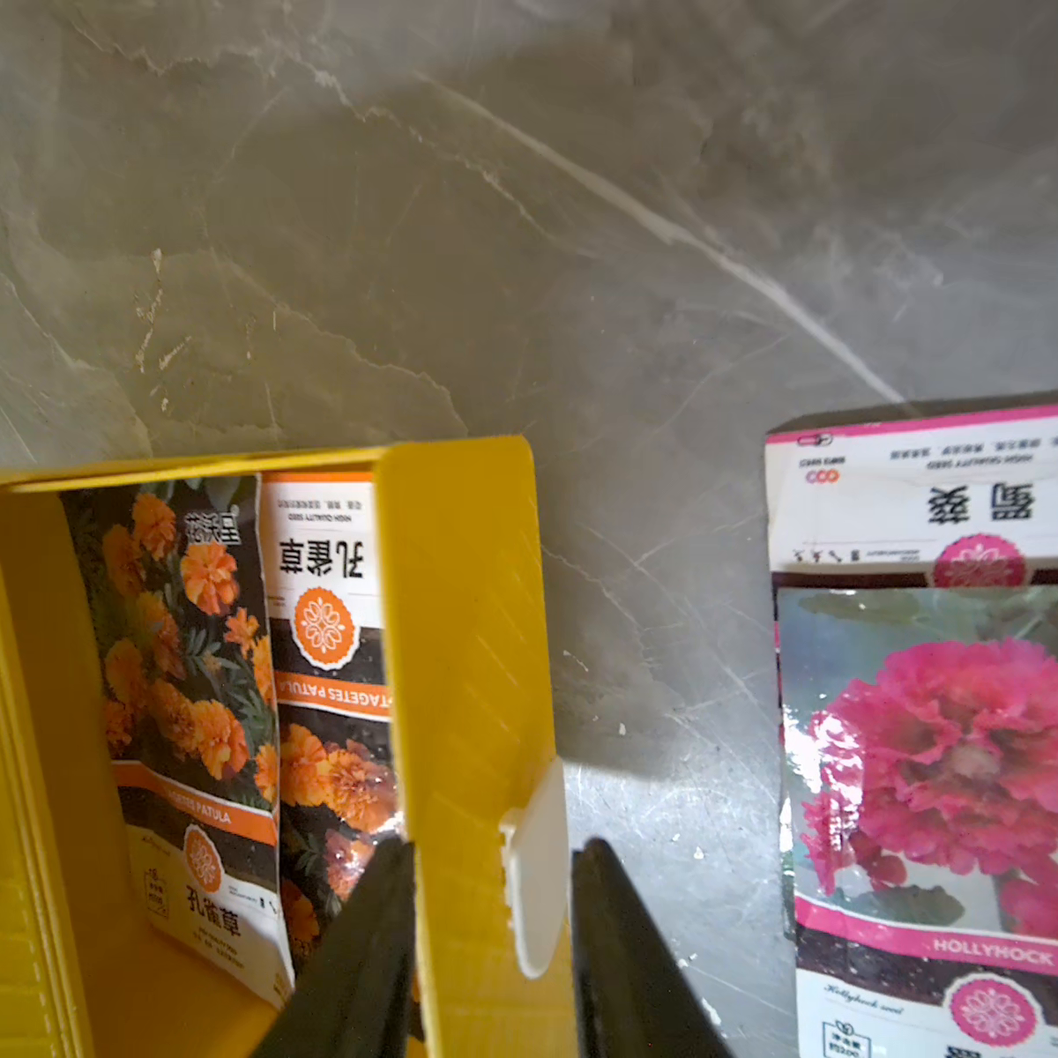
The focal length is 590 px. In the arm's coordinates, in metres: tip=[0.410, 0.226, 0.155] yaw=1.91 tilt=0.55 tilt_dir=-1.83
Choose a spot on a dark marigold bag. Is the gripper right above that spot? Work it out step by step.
Dark marigold bag: pixel (185, 659)
Where the gripper would land: (655, 615)
Error right in the image ≈ -0.144 m
Error up in the image ≈ -0.013 m
Image right, in the arm's axes = (cos(yaw), sin(yaw)) = (cos(1.91), sin(1.91)) = (-0.333, 0.943)
Image up, in the arm's axes = (-sin(yaw), cos(yaw)) = (-0.943, -0.333)
Move = error right * image right + error up * image up = -0.144 * (-0.333, 0.943) + (-0.013) * (-0.943, -0.333) = (0.060, -0.131) m
Goal = tip + move = (0.410, 0.226) + (0.060, -0.131) = (0.470, 0.095) m
Length of the move = sqrt(0.060^2 + (-0.131)^2) = 0.144 m
Lined up (within 0.02 m)? 0.144 >= 0.02, so no
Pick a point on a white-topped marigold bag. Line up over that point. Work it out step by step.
White-topped marigold bag: pixel (327, 630)
Where the gripper would land: (655, 615)
Error right in the image ≈ -0.081 m
Error up in the image ≈ 0.007 m, ignoring height (the point only appears below the landing spot because of the viewpoint)
Image right, in the arm's axes = (cos(yaw), sin(yaw)) = (cos(1.91), sin(1.91)) = (-0.333, 0.943)
Image up, in the arm's axes = (-sin(yaw), cos(yaw)) = (-0.943, -0.333)
Move = error right * image right + error up * image up = -0.081 * (-0.333, 0.943) + 0.007 * (-0.943, -0.333) = (0.020, -0.079) m
Goal = tip + move = (0.410, 0.226) + (0.020, -0.079) = (0.430, 0.147) m
Length of the move = sqrt(0.020^2 + (-0.079)^2) = 0.081 m
Lined up to begin with (within 0.02 m)? 0.081 >= 0.02, so no
